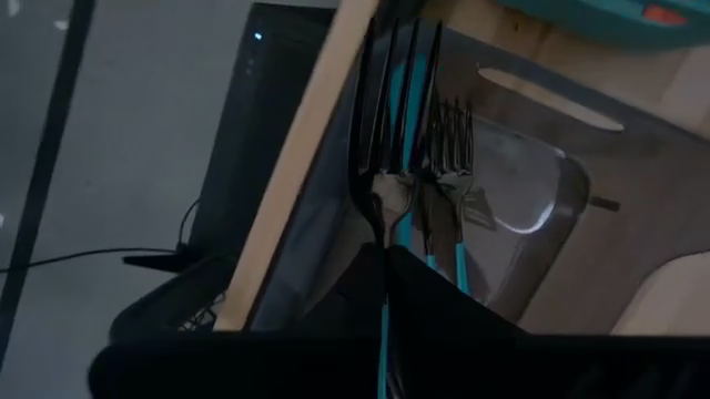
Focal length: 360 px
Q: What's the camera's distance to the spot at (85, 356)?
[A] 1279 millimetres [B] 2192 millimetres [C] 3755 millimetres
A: [A]
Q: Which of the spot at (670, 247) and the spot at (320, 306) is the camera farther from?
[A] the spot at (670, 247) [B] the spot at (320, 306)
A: [A]
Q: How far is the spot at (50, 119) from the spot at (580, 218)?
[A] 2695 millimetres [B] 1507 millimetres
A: [B]
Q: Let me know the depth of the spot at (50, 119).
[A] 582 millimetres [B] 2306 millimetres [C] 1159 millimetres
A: [C]
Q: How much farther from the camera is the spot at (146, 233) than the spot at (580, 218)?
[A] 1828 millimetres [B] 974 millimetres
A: [B]
